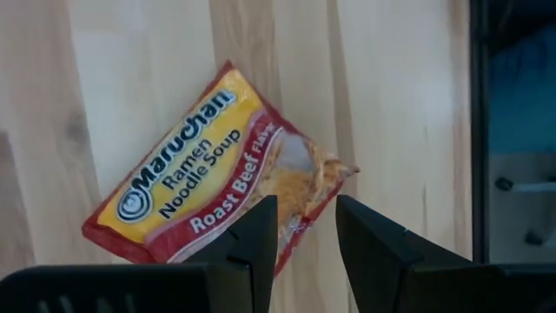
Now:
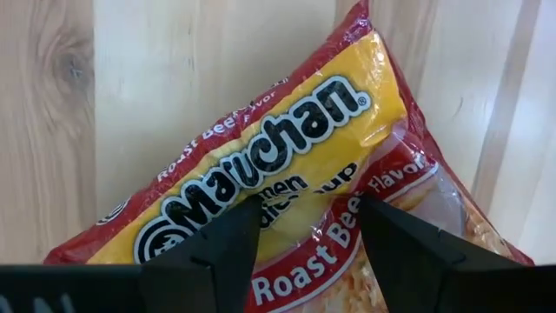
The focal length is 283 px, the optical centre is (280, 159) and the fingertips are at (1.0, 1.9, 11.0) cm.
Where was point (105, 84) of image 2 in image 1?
[95, 137]
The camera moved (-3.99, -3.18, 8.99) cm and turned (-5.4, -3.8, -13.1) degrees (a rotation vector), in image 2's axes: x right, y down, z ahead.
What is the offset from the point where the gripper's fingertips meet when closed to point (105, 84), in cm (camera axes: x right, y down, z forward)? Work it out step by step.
In image 1: (95, 137)
Lens distortion: small, but the shift is too small to rely on once the turn is undone
Depth by eye ~ 9.7 cm
Right of the camera = (x - centre x) * depth / focal length = (105 - 280) * 9.7 / 283 = -6.0 cm
Down from the camera = (y - centre y) * depth / focal length = (84 - 159) * 9.7 / 283 = -2.6 cm
From the fingertips = (right, down, depth) - fingertips = (-6.0, -2.6, 9.7) - (1.0, 1.9, 11.0) = (-7.0, -4.5, -1.3) cm
Would the fingertips close on that exact spot? no
